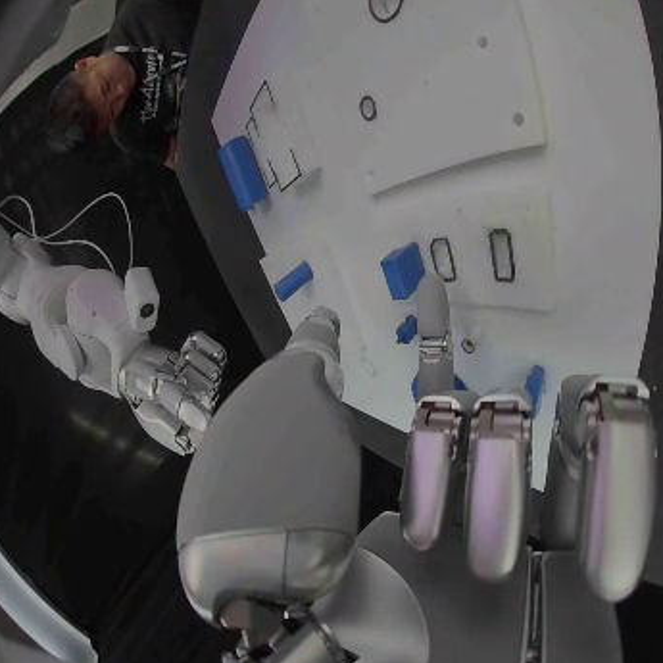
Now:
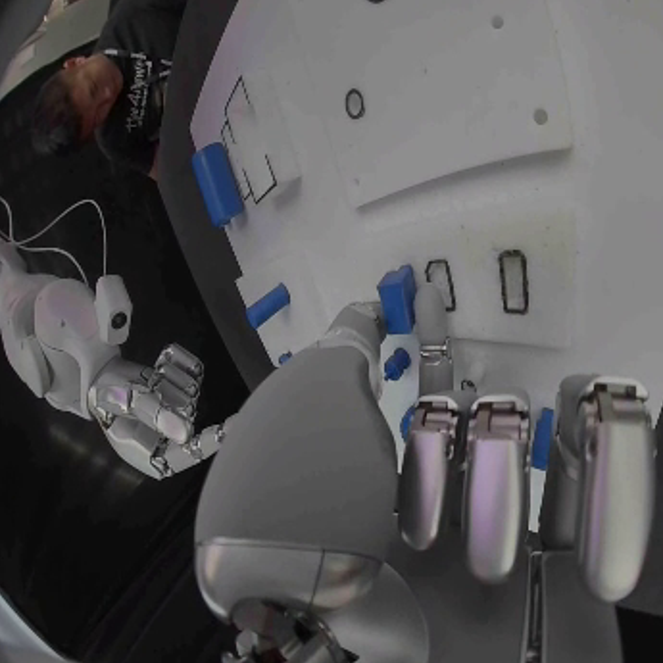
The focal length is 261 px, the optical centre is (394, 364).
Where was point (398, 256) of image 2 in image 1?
[407, 235]
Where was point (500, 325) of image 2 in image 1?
[493, 292]
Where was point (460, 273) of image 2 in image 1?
[458, 248]
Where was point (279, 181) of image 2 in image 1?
[303, 172]
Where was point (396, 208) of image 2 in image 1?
[405, 195]
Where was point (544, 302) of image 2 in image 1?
[528, 271]
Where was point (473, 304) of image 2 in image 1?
[470, 274]
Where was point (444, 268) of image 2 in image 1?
[445, 244]
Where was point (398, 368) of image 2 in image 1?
[409, 333]
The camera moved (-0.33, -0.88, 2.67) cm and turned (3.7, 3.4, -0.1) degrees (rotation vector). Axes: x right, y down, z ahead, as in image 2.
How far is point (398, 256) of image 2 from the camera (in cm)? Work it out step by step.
Same point in image 1: (407, 235)
Lens distortion: too large to triangulate
Depth ≈ 13.5 cm
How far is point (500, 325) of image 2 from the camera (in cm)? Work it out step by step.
Same point in image 1: (493, 292)
Lens distortion: too large to triangulate
Depth ≈ 12.0 cm
